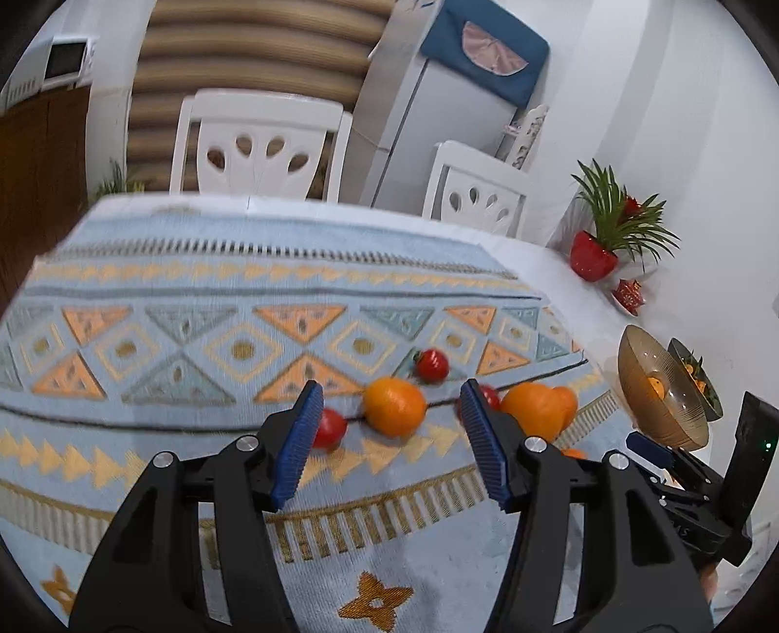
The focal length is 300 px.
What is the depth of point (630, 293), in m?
0.639
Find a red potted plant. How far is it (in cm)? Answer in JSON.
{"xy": [628, 225], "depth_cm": 60.1}
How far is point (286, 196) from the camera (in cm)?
56.9
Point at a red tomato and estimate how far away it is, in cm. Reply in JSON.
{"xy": [331, 431], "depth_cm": 17.0}
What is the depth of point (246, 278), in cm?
26.2
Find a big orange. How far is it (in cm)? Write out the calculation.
Location: (393, 405)
Edge pixels: (363, 392), (422, 421)
Size in the image = sqrt((422 - 363)**2 + (421 - 392)**2) = 66 px
True size ~ 4.4 cm
Distance from the camera = focal length * true size / size in the image = 300 * 4.4 / 66 = 20.0 cm
